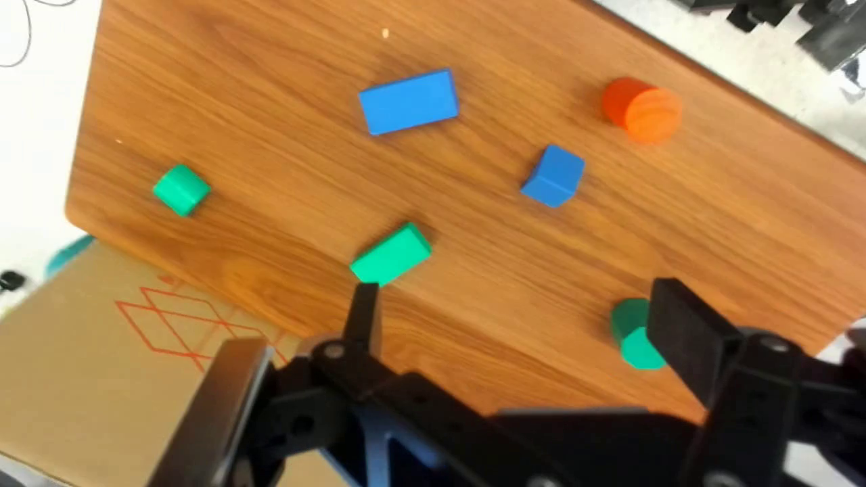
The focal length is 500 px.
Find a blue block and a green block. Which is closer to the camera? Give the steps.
Blue block: pixel (413, 102), depth ≈ 32.4 cm
Green block: pixel (401, 251), depth ≈ 37.6 cm
Comparison: 32.4 < 37.6
Closer: blue block
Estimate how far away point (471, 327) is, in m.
0.411
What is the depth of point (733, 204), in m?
0.346
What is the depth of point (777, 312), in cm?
37.3
